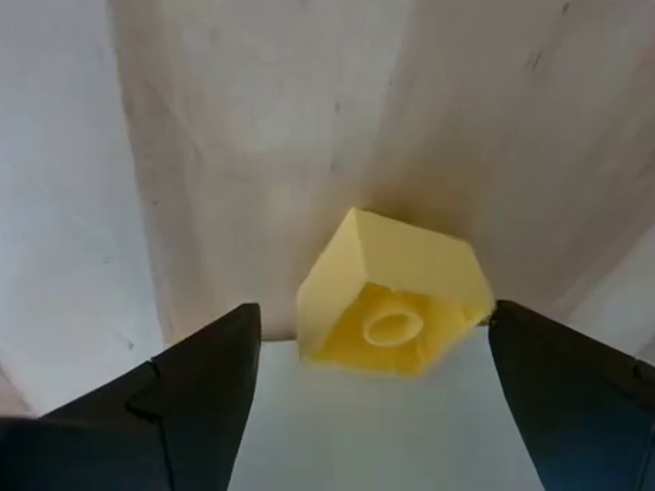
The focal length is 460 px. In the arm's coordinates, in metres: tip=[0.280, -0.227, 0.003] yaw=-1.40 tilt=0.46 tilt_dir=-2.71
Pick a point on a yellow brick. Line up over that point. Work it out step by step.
Yellow brick: pixel (393, 293)
Where the gripper would land: (379, 319)
Error right in the image ≈ 0.002 m
Error up in the image ≈ 0.015 m
Image right, in the arm's axes = (cos(yaw), sin(yaw)) = (cos(-1.40), sin(-1.40)) = (0.170, -0.985)
Image up, in the arm's axes = (-sin(yaw), cos(yaw)) = (0.985, 0.170)
Move = error right · image right + error up · image up = 0.002 · (0.170, -0.985) + 0.015 · (0.985, 0.170) = (0.015, 0.001) m
Goal = tip + move = (0.280, -0.227) + (0.015, 0.001) = (0.295, -0.226) m
Distance to move = √(0.015² + 0.001²) = 0.015 m
Lined up before the move (within 0.02 m)? 0.015 < 0.02, so yes
